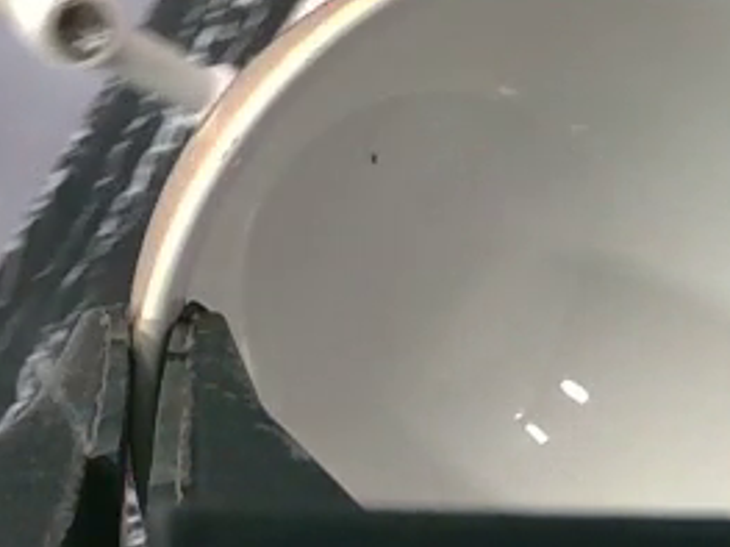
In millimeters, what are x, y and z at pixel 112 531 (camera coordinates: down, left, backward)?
(18, 17, -82)

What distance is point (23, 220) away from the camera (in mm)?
765

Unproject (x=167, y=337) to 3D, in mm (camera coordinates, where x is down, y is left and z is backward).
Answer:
(7, 22, -130)

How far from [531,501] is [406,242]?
4.5 centimetres

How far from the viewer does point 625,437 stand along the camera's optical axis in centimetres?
18.9

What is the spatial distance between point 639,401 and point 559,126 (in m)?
0.044

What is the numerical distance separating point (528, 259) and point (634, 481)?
1.44 inches

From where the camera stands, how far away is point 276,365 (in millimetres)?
174

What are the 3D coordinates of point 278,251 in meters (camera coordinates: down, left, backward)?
(-0.003, 0.012, -0.169)

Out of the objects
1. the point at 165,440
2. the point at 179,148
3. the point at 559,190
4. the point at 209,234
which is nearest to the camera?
the point at 165,440

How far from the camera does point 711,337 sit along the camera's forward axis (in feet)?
0.608

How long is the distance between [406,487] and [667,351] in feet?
0.144

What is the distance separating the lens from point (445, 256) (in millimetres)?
183

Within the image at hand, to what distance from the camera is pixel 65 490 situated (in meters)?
0.086

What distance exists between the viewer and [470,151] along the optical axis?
17.6 centimetres

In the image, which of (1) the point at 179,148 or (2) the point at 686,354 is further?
(1) the point at 179,148

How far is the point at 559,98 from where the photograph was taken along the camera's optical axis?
172 millimetres

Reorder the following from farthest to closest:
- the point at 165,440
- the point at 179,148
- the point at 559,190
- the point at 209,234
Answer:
the point at 179,148 → the point at 559,190 → the point at 209,234 → the point at 165,440

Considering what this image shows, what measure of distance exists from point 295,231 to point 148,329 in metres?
0.041

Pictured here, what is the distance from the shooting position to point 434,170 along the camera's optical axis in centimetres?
17.6

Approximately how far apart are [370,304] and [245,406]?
0.076m

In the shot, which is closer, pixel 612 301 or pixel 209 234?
pixel 209 234
